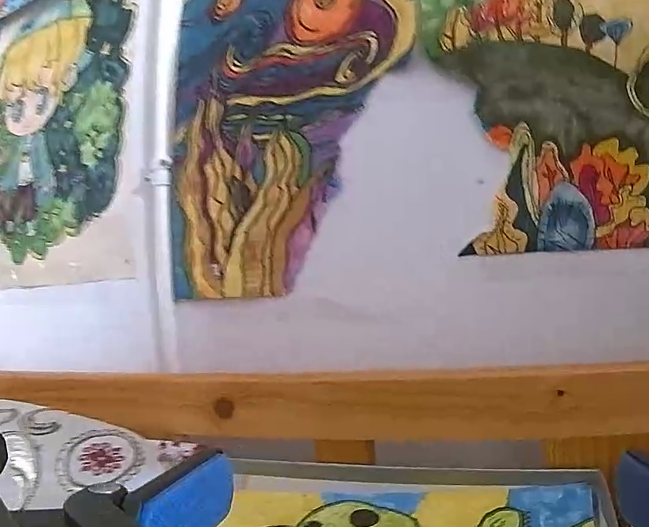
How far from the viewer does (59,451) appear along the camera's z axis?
43.9cm

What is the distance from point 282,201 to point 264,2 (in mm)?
207

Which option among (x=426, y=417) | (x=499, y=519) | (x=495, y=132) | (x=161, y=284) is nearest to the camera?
(x=499, y=519)

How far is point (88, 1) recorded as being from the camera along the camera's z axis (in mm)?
640

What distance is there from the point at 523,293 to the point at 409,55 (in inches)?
9.30

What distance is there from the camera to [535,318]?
481 mm

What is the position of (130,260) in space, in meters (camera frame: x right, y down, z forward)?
(-0.209, -0.005, 0.614)

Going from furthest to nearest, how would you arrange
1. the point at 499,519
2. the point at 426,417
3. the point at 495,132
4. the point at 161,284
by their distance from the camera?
the point at 161,284
the point at 495,132
the point at 426,417
the point at 499,519

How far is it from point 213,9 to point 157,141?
149 mm

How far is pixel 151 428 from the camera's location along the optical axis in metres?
0.529

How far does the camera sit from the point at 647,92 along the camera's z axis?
44.1cm

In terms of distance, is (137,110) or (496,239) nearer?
(496,239)

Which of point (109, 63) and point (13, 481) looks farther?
point (109, 63)

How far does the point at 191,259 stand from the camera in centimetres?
58.7

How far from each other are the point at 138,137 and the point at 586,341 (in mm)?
490

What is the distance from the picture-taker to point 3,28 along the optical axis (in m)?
0.696

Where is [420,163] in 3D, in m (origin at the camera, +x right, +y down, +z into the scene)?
(0.082, -0.089, 0.512)

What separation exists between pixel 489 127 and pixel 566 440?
27.0 cm

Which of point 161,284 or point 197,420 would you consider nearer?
point 197,420

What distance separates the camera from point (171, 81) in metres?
0.594

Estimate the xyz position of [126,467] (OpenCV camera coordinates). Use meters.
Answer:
(-0.167, 0.161, 0.449)

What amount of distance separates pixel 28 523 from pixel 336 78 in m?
0.507

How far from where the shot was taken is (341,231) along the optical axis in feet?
1.762
